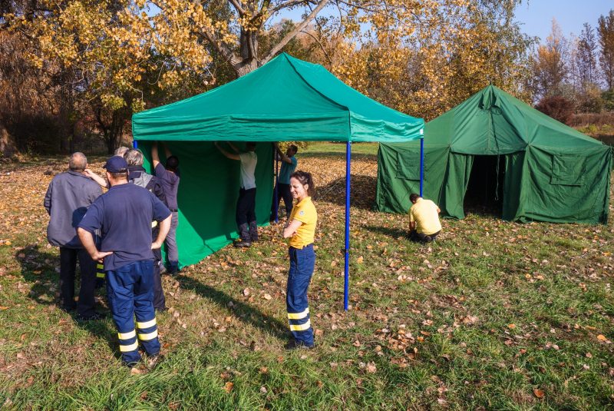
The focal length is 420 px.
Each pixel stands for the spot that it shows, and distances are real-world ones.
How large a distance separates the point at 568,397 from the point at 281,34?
22.5 metres

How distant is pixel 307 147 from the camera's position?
2803cm

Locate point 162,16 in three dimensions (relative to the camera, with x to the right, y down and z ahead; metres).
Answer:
(-3.88, -5.07, 11.27)

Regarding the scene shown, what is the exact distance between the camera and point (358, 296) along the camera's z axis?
5.70 metres

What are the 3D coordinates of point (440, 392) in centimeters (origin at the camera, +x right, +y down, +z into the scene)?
(115, 162, 364)

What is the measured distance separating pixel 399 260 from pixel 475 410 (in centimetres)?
378

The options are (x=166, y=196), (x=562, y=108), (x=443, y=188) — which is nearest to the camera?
(x=166, y=196)

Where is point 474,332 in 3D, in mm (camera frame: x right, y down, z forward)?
(1864, 1407, 4668)

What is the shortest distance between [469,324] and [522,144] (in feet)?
21.1

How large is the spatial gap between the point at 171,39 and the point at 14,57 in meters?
9.29

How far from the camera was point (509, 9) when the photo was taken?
793 inches

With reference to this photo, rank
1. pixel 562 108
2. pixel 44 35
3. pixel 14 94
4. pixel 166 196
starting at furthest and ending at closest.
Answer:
1. pixel 562 108
2. pixel 14 94
3. pixel 44 35
4. pixel 166 196

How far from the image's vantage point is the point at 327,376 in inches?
152

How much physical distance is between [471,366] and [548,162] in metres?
7.36

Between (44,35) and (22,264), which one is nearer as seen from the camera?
(22,264)

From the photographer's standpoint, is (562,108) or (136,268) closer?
(136,268)

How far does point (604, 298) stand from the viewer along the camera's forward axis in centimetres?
545

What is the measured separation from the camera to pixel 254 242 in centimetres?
809

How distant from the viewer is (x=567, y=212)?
9633mm

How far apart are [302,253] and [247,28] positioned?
404 inches

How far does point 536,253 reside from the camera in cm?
738

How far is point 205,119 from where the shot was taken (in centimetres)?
547

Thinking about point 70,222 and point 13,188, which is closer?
point 70,222
